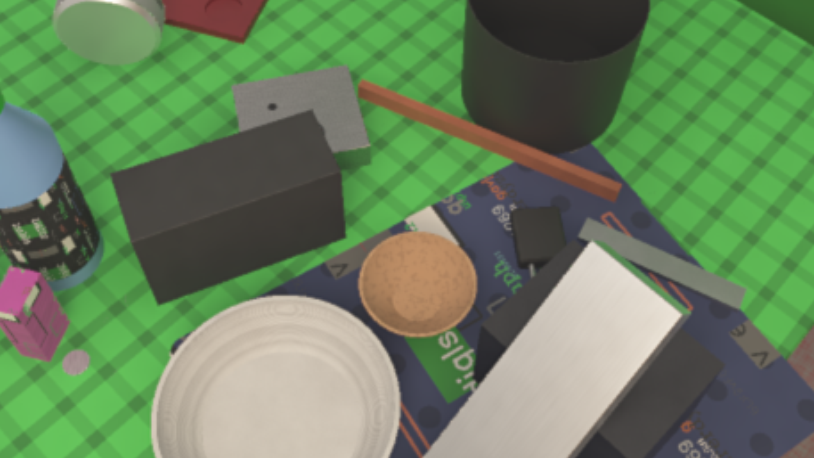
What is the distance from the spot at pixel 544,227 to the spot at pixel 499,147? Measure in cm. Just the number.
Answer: 8
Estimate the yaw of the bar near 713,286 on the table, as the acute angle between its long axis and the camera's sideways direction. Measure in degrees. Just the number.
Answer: 29
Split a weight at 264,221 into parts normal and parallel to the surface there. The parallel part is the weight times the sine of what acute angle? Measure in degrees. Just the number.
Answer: 90
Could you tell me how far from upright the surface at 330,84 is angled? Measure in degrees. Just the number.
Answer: 90
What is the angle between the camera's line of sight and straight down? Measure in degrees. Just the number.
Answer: 31
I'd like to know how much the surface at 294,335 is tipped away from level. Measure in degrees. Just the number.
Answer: 44
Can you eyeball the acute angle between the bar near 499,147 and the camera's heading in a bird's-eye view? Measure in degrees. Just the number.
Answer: 64
